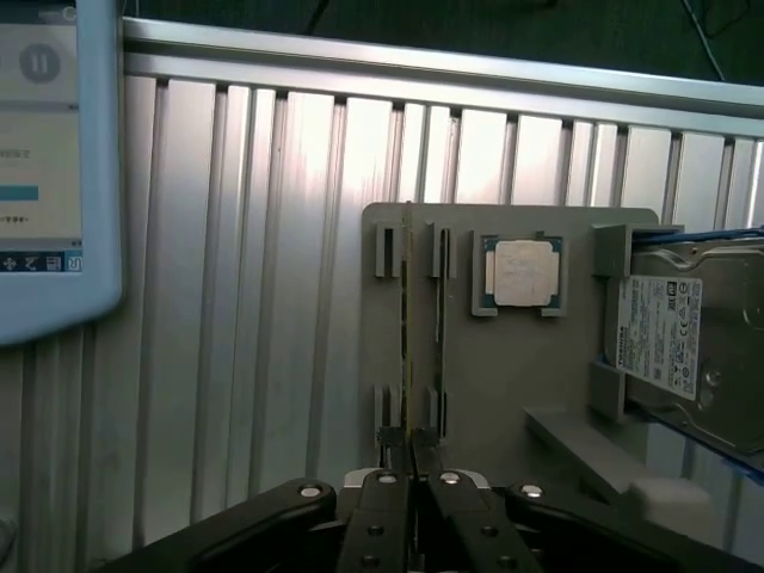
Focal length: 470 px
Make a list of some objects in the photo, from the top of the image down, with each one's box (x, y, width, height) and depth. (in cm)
tablet with blue frame: [0, 0, 123, 344], 28.4 cm
computer processor chip: [483, 238, 79, 70], 30.9 cm

